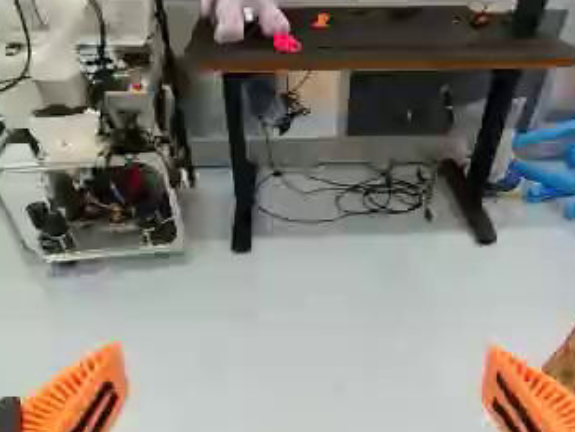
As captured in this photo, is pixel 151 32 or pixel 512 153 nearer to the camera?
pixel 151 32

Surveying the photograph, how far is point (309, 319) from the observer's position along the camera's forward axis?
1300 millimetres

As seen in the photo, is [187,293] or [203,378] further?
[187,293]

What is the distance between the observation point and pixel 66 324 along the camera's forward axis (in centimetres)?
129.3

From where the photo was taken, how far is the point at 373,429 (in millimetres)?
1011

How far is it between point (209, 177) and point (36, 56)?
88.4 cm

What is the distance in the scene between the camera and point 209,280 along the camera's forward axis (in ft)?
4.75

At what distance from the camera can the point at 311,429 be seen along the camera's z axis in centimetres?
101.6

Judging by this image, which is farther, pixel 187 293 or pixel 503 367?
pixel 187 293

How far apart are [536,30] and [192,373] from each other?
4.635 feet

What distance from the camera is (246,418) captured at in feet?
3.43

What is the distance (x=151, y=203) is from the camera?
1.45 meters

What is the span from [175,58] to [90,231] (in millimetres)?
770

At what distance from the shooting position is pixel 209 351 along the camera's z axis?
3.974 ft

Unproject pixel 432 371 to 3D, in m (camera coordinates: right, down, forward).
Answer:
(0.391, 0.420, 1.135)

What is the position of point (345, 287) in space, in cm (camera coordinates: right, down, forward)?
(18.7, 23.6, 140.7)

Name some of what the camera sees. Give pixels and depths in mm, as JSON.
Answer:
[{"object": "dark table", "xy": [391, 36], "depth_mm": 1369}]

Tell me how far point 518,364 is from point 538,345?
49.57 inches
